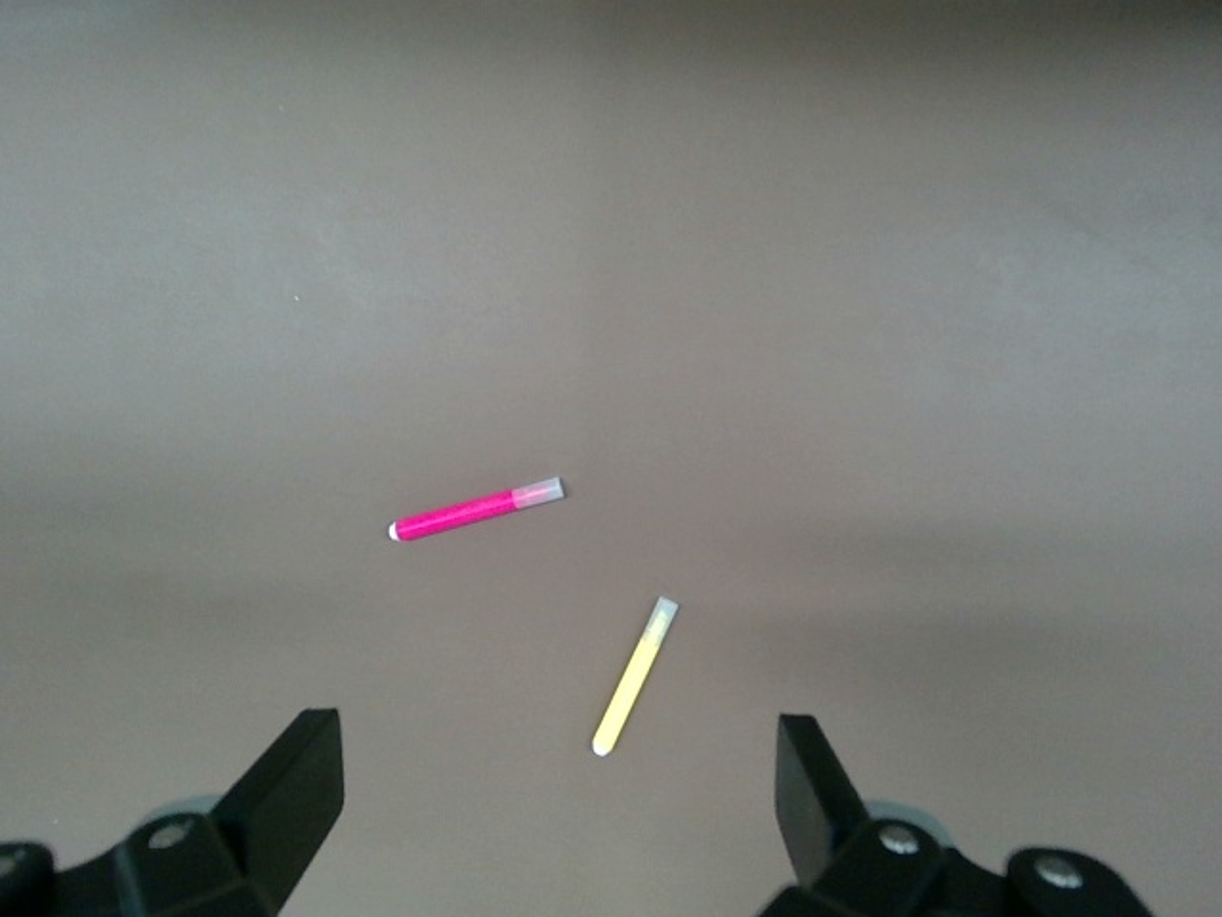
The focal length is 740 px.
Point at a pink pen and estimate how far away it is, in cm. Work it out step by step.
Pixel: (417, 526)
Endpoints: (389, 534), (562, 486)
Size in the image = sqrt((562 - 389)**2 + (534 - 486)**2) = 180 px
Actual size ~ 13.6 cm
Depth = focal length * actual size / size in the image = 740 * 13.6 / 180 = 55.9 cm
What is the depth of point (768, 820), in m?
0.578
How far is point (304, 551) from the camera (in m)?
0.562
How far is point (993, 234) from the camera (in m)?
0.520
